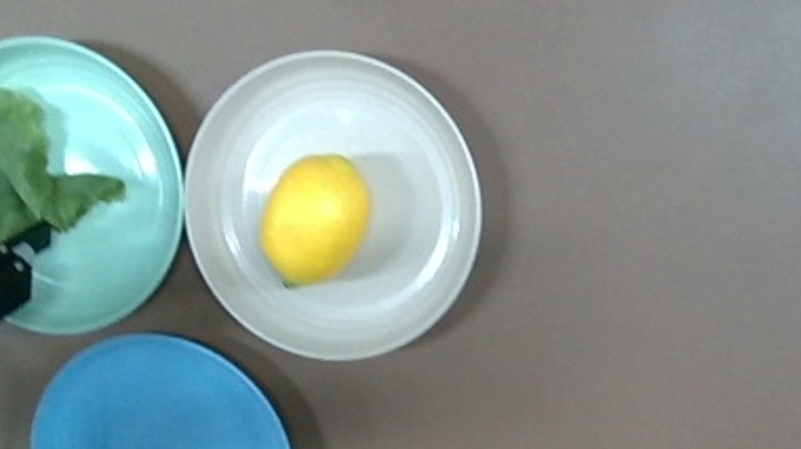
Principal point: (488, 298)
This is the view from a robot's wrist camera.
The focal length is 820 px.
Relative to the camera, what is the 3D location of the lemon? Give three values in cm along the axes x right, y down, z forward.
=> (-10.1, -4.9, 48.6)
